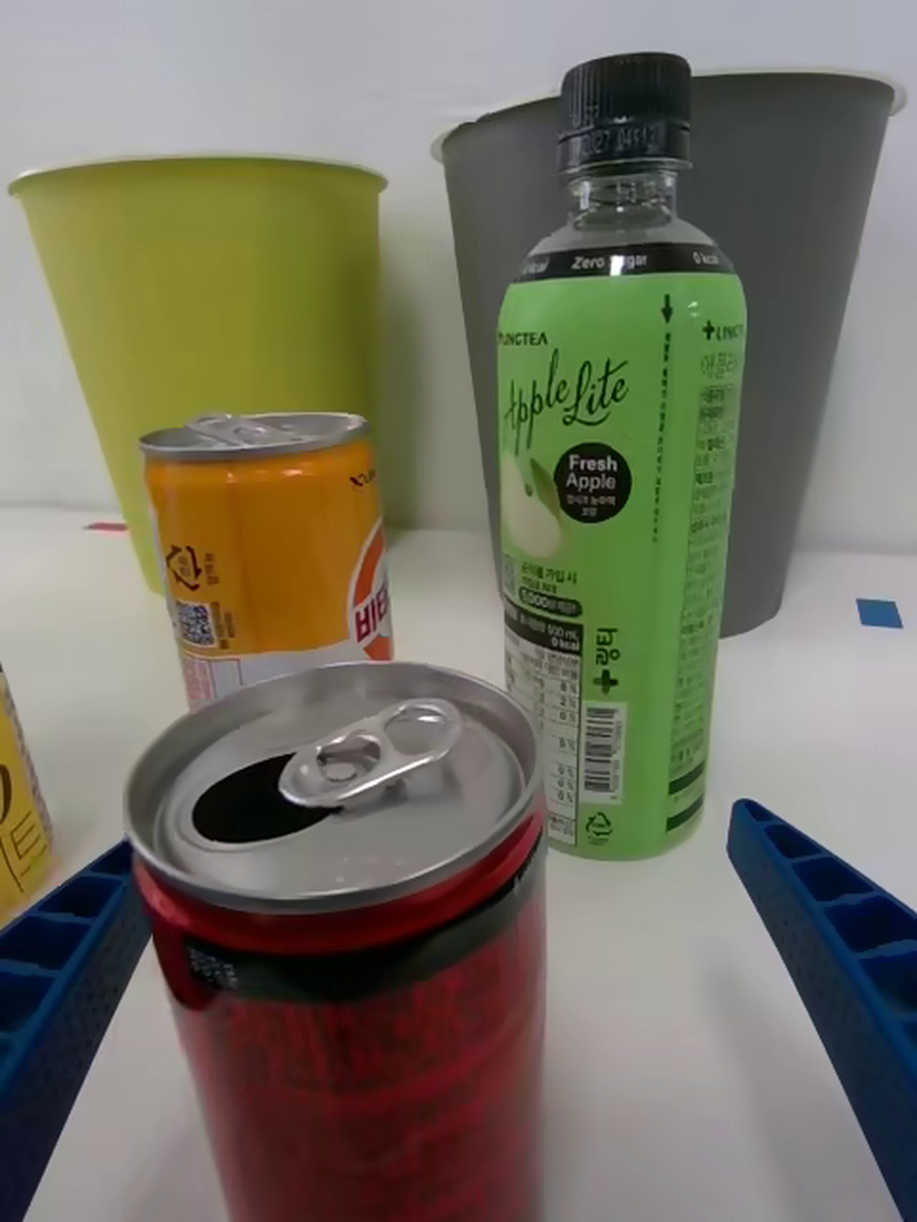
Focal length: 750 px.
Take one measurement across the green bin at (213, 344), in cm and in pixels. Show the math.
Actual span ≈ 18.0 cm
Edges: (81, 388), (379, 285)
Span in pixels = √((379 - 81)² + (388 - 285)²) = 315 px
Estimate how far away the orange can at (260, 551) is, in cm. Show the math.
Actual span ≈ 5.0 cm
Edges: (160, 569), (382, 530)
Span in pixels = √((382 - 160)² + (569 - 530)²) = 225 px
Distance from the camera = focal length × actual span / span in pixels = 750 × 5.0 / 225 = 16.7 cm
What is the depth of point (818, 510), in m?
0.48
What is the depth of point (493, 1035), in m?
0.09
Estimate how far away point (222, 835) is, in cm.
8.6
